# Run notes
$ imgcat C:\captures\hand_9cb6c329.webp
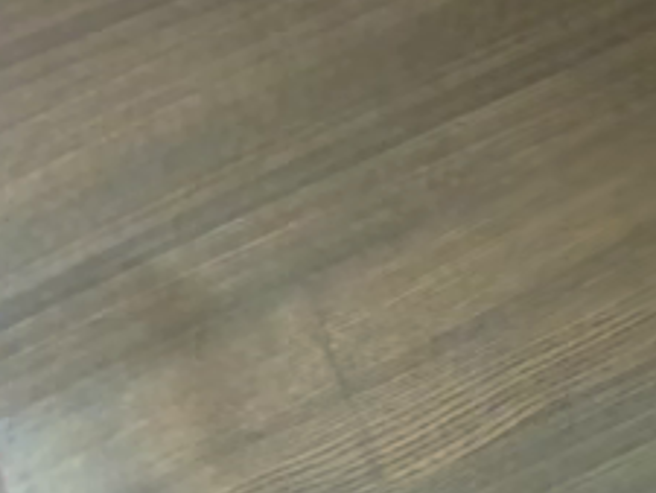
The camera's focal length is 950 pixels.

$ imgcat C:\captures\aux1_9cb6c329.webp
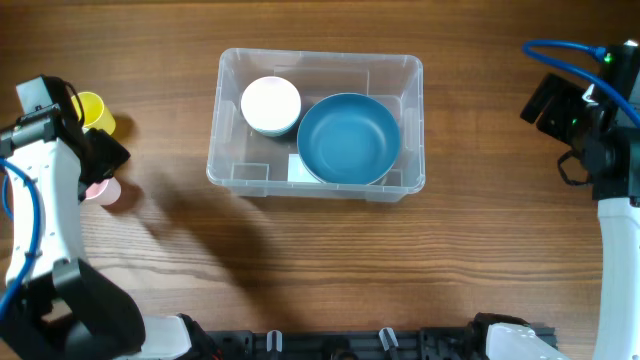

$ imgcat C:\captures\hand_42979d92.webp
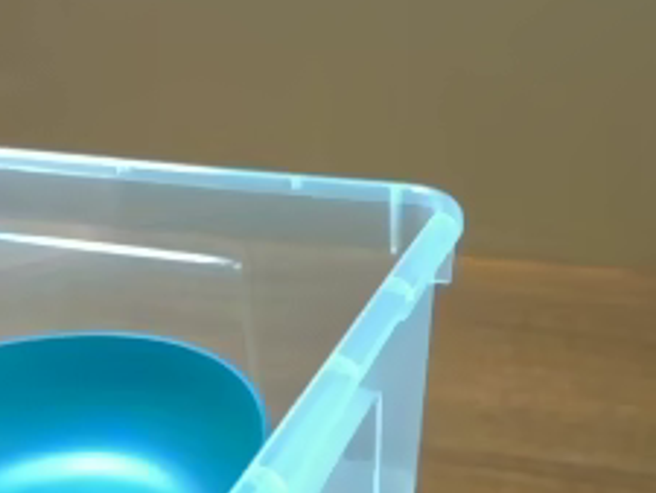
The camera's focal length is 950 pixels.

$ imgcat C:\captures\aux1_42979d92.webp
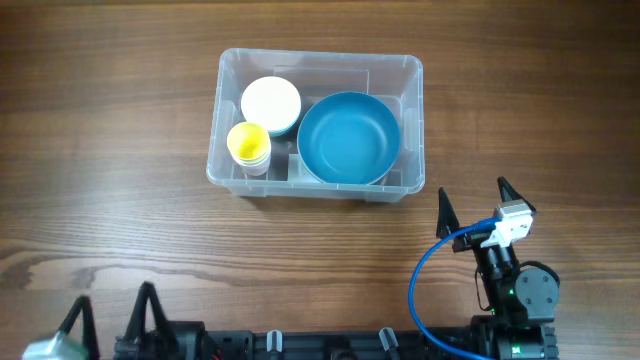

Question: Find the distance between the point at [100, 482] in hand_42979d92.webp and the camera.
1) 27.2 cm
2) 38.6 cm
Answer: 2

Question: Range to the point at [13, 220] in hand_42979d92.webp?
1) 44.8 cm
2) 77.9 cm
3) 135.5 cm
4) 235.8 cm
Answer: 1

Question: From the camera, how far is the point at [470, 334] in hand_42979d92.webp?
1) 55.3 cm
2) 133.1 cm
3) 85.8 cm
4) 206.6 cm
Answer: 1

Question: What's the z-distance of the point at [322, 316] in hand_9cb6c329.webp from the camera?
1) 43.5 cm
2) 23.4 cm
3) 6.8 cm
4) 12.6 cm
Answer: 1

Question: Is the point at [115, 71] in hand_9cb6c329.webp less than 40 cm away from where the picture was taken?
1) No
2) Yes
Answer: 1

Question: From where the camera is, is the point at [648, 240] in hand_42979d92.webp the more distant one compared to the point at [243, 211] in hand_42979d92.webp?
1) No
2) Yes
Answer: 2

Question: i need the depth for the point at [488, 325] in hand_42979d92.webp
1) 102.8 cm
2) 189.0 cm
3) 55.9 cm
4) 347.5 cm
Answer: 3

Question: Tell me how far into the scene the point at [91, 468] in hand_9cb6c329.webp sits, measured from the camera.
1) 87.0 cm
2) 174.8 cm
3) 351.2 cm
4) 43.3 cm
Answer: 4

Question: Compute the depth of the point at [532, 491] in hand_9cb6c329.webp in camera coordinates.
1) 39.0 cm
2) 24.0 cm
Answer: 1

